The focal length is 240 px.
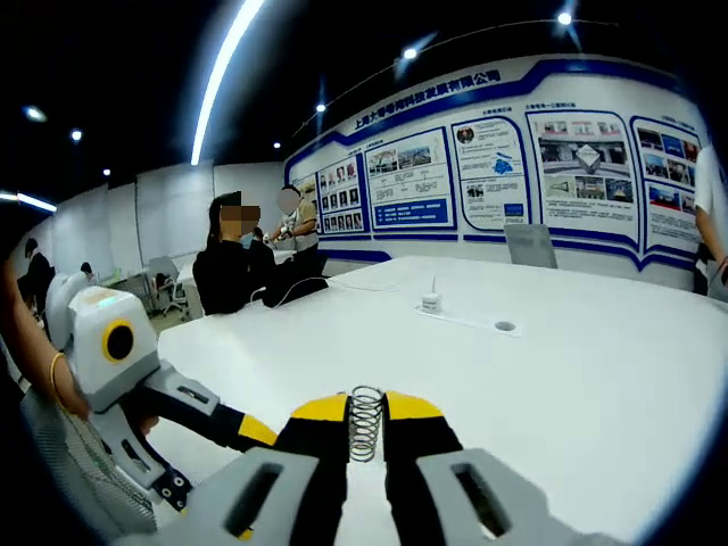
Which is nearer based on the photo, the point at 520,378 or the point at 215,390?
the point at 520,378

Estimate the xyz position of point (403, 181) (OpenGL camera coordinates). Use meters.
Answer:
(0.393, 1.125, -2.516)

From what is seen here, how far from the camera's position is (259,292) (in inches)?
28.89

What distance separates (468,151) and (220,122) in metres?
3.571

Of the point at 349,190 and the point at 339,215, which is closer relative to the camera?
the point at 349,190

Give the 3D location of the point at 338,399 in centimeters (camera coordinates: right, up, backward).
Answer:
(-1.3, -5.1, -9.3)

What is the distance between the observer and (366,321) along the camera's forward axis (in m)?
0.519

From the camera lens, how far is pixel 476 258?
2.177 metres

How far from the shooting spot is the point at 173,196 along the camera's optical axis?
117.72 inches

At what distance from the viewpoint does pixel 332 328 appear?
0.497 m

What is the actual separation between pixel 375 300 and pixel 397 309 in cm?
9.2

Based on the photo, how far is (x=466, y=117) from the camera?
5.672 feet

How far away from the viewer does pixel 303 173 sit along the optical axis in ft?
12.913

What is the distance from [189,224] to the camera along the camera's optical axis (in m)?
3.289

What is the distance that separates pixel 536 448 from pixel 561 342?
240 mm

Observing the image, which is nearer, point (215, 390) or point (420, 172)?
point (215, 390)

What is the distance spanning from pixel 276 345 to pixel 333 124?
3623mm
